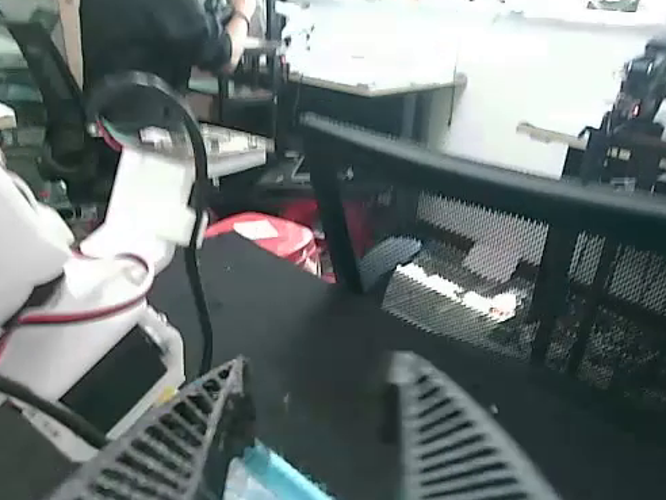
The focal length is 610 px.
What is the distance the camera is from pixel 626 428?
0.477 metres

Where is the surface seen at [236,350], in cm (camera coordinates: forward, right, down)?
(54.6, -8.7, 9.0)

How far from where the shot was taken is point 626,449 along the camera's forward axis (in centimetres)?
45.7

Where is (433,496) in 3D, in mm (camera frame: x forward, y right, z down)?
(87, 14, 35)

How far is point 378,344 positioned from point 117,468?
1.568 feet

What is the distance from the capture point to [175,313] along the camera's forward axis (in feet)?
1.998

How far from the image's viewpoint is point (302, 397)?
1.610 ft

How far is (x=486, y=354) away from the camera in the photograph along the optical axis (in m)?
0.553

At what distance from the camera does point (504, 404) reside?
0.495m

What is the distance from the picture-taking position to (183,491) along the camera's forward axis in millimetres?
89

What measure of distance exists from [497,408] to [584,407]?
0.227ft

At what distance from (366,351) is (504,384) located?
119 millimetres

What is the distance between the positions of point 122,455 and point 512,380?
18.65 inches

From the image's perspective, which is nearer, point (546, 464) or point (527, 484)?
point (527, 484)

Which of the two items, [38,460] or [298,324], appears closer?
[38,460]

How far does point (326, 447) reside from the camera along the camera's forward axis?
0.445 metres
